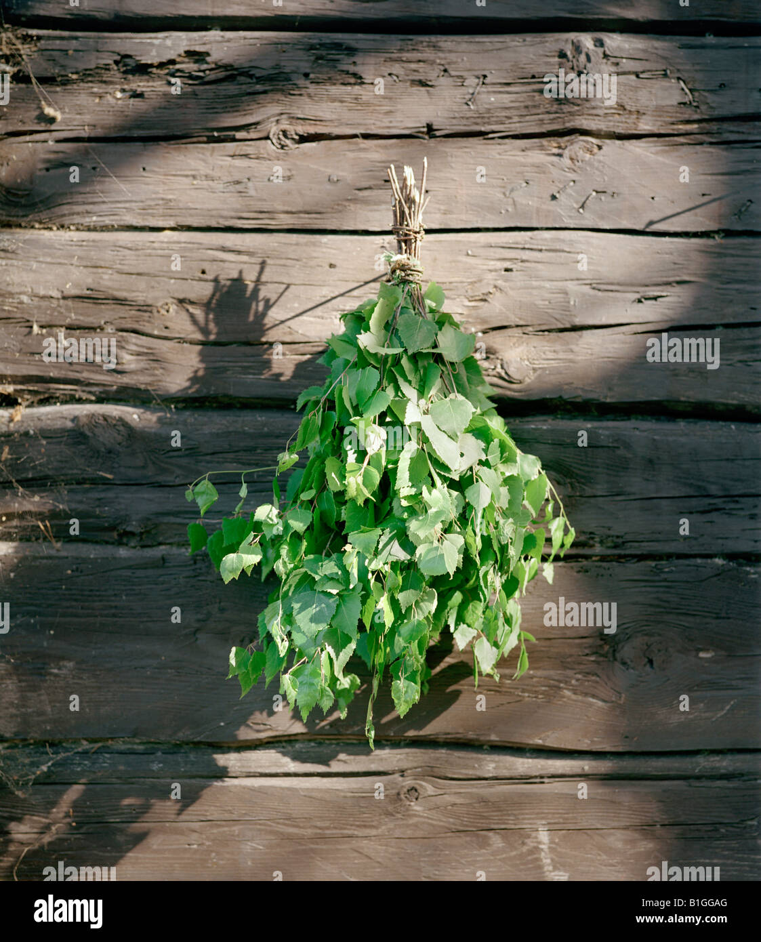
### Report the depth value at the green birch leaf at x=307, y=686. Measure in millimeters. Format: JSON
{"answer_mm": 812}

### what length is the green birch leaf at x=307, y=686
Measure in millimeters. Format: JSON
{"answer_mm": 55}

